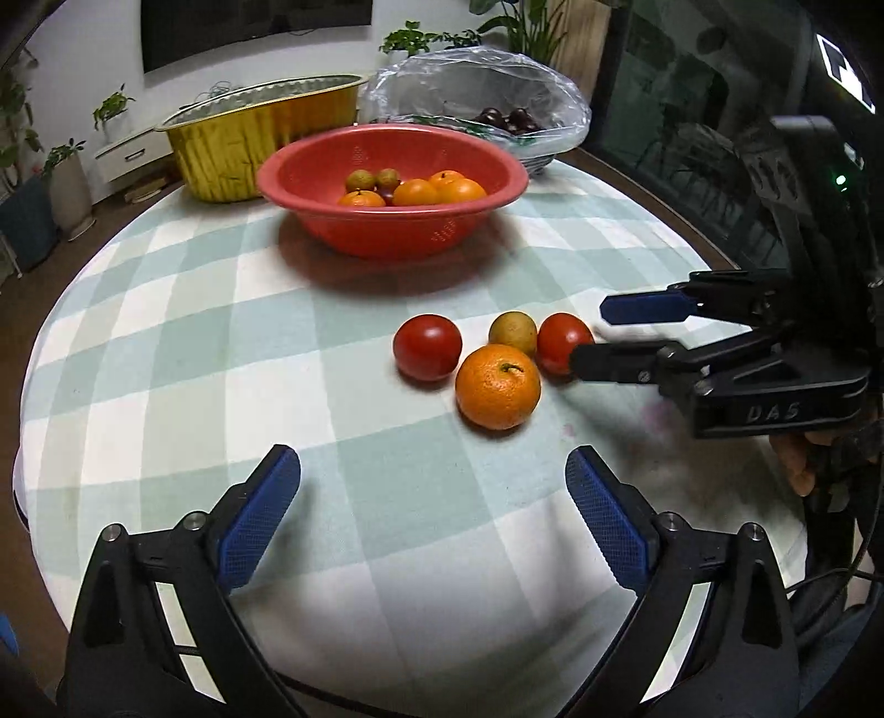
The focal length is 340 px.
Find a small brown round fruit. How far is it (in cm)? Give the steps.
Pixel: (512, 333)
Edges: (492, 323), (537, 338)
Size in pixels = √((537 − 492)² + (338 − 323)²) = 47 px
True size ≈ 2.5 cm
Distance from the camera = focal length × true size ÷ size in pixels = 340 × 2.5 ÷ 47 = 18.1 cm
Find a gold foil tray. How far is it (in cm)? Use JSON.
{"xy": [266, 127], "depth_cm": 21.9}
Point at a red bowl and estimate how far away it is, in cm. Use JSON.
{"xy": [387, 238], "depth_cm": 19.1}
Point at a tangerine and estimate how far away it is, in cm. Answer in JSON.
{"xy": [498, 385], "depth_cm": 13.8}
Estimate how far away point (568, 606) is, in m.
0.104
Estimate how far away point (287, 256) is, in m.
0.223
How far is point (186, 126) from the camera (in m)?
0.185
